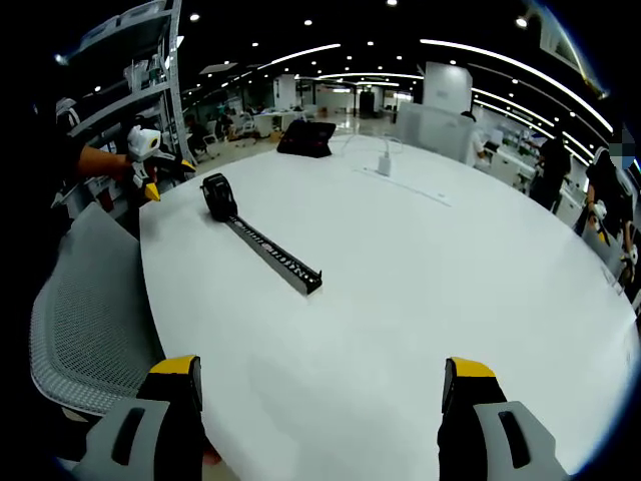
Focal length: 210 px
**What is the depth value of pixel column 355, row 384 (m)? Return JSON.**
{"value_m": 0.163}

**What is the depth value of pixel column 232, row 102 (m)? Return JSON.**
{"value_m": 4.156}

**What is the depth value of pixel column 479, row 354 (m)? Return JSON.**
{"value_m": 0.167}

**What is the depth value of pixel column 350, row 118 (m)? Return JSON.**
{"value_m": 4.424}

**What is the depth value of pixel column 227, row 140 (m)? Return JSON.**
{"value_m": 4.150}

